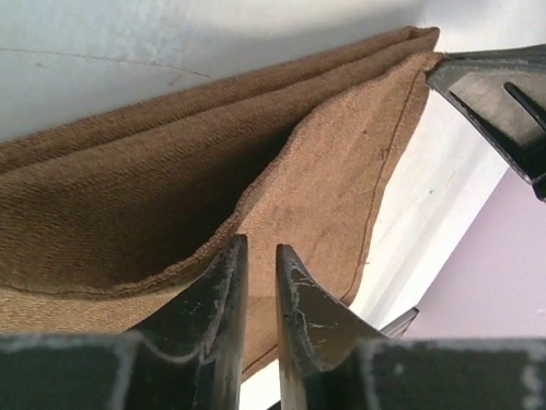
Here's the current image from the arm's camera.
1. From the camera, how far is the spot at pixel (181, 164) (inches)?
5.9 inches.
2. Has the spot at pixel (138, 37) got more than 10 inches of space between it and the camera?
nope
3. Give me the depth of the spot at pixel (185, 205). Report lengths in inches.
It's about 6.3 inches away.
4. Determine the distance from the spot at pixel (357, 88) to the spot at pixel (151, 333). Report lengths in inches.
It comes to 5.9 inches.
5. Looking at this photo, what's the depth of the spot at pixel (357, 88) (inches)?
Estimated at 7.8 inches.
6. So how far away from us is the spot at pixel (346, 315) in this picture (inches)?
Roughly 3.5 inches from the viewpoint.
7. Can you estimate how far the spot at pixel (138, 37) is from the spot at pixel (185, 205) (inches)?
Somewhere around 2.3 inches.
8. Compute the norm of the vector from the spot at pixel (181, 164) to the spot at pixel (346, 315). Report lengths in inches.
Around 3.2 inches.
